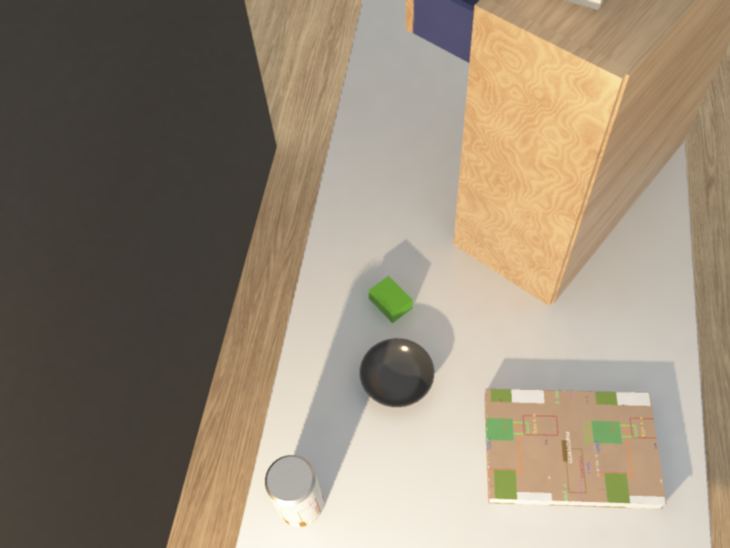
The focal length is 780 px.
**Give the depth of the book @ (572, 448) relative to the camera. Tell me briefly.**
Measured from the camera, the book @ (572, 448) is 110.0 centimetres away.

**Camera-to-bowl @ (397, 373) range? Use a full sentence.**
The distance between the lens and the bowl @ (397, 373) is 119.4 centimetres.

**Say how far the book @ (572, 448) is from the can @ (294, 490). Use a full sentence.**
The straight-line distance between the book @ (572, 448) and the can @ (294, 490) is 39.9 centimetres.

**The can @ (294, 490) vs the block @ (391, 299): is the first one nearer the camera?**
yes

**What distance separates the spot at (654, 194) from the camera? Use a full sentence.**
The camera sees the spot at (654, 194) at a depth of 134.7 centimetres.

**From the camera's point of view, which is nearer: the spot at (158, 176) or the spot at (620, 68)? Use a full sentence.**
When the spot at (158, 176) and the spot at (620, 68) are compared by distance to the camera, the closer is the spot at (620, 68).

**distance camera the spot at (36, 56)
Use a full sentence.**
Relative to the camera, the spot at (36, 56) sits at a depth of 109.9 centimetres.

